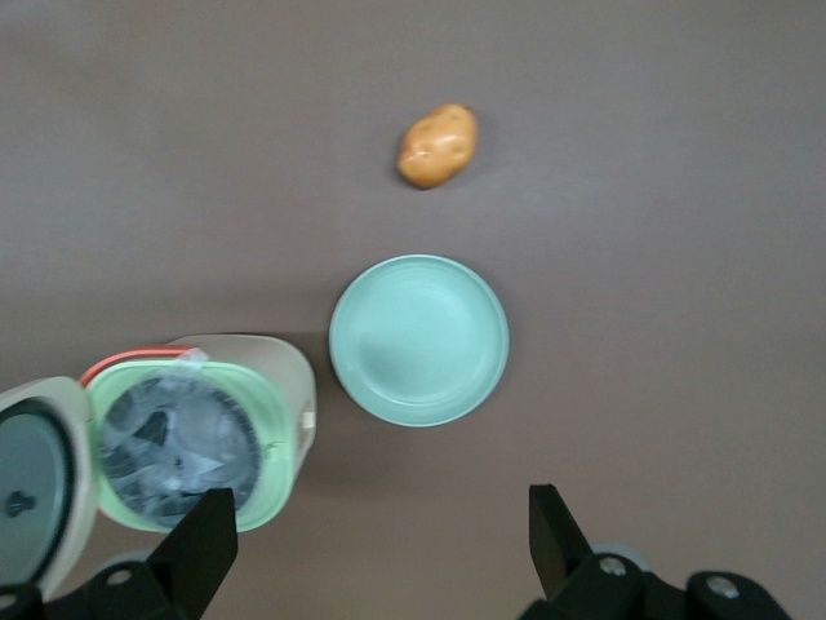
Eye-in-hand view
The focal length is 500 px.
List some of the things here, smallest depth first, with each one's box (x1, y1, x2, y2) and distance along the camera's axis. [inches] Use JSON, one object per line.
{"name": "small trash bin", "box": [0, 335, 316, 595], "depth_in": 16.2}
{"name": "brown potato", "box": [398, 103, 478, 189], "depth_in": 19.9}
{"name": "turquoise plate", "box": [329, 254, 509, 426], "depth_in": 23.2}

